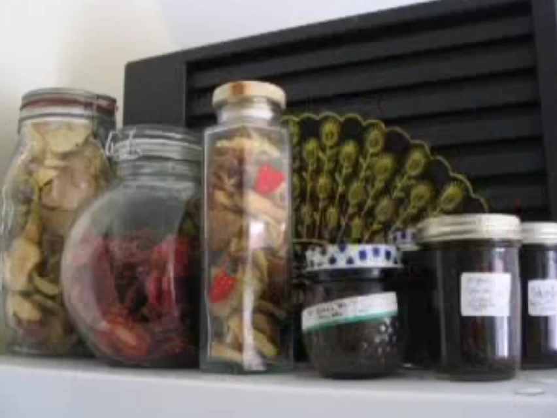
[request] open gripper how much for the glass jar @ column 248, row 232?
[reply] About 63 millimeters
[request] Width across the small round jar @ column 140, row 253, please.
[reply] About 103 millimeters
[request] What's the real length of the blue and white patterned lid @ column 352, row 257, longest dimension?
[reply] About 64 millimeters
[request] Give me the range from the camera to the dark berry jam jar @ column 476, row 292.
[reply] About 716 millimeters
